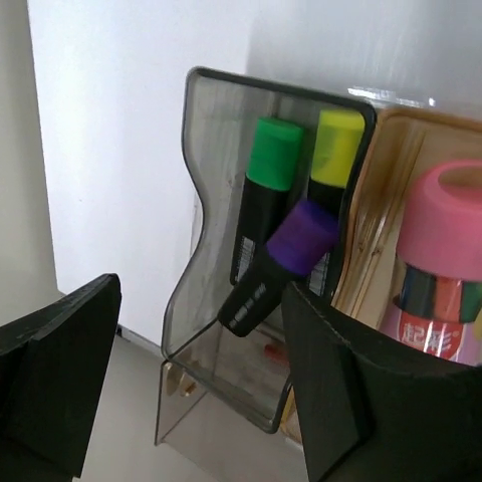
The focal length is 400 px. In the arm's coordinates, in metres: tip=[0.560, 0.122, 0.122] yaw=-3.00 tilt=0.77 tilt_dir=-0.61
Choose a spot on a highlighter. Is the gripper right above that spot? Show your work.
Highlighter: pixel (278, 138)
Spot straight below the gripper: (270, 244)
Error right in the image ≈ -0.010 m, after correcting for the viewing angle (in raw pixels, the point is right of the landing spot)
Error up in the image ≈ 0.048 m
Image right, in the arm's axes = (cos(yaw), sin(yaw)) = (cos(-3.00), sin(-3.00)) = (-0.990, -0.141)
Image up, in the arm's axes = (-sin(yaw), cos(yaw)) = (0.141, -0.990)
Move = error right × image right + error up × image up = -0.010 × (-0.990, -0.141) + 0.048 × (0.141, -0.990) = (0.017, -0.046) m
Target = tip + move = (0.560, 0.122) + (0.017, -0.046) = (0.577, 0.076) m
Distance to move = √(0.017² + (-0.046)²) = 0.049 m
Lined up (within 0.02 m)? 0.049 ≥ 0.02, so no
